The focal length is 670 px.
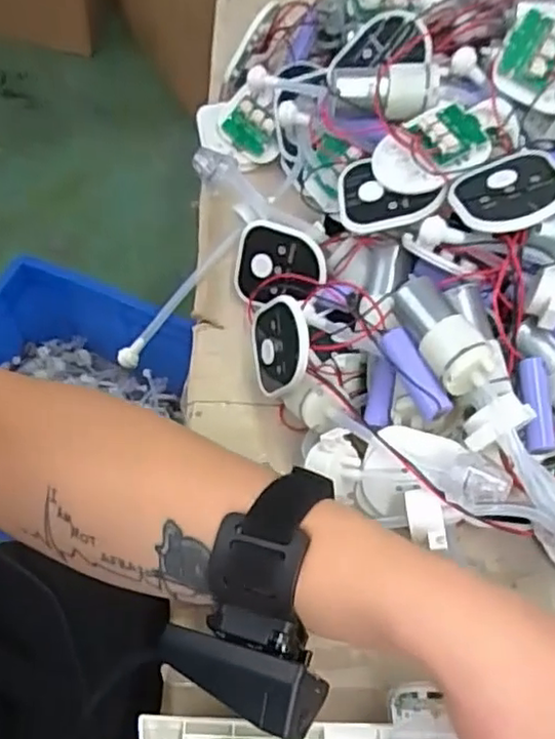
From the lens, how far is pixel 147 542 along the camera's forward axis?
0.877 feet

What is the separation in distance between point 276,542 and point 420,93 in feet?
0.96

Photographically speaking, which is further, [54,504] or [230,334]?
[230,334]

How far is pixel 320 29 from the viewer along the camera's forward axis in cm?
55.9

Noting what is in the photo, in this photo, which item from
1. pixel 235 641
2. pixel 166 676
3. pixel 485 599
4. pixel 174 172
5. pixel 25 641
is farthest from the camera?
pixel 174 172

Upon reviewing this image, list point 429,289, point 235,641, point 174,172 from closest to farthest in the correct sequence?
1. point 235,641
2. point 429,289
3. point 174,172

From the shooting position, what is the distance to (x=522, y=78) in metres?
0.45

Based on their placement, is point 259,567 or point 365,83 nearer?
point 259,567

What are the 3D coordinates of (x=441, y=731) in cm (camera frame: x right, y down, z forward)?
(8.1, 18.1, 30.5)

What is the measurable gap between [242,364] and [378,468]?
129 millimetres

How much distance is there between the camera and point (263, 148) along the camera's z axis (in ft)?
1.74

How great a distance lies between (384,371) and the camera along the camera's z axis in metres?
0.37

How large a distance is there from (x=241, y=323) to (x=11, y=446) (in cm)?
20.7

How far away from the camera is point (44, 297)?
1.22 metres

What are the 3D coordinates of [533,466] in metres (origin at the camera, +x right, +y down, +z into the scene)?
(0.120, 0.052, 0.328)

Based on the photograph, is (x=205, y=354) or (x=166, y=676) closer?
(x=166, y=676)

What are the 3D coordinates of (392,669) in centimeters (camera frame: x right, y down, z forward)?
(5.9, 15.8, 32.5)

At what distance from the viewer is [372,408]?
1.226 feet

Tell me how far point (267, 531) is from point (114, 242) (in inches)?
57.71

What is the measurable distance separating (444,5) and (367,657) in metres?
0.40

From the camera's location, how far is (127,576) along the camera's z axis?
0.28 metres

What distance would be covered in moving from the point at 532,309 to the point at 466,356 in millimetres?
76

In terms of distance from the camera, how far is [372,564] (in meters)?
0.23
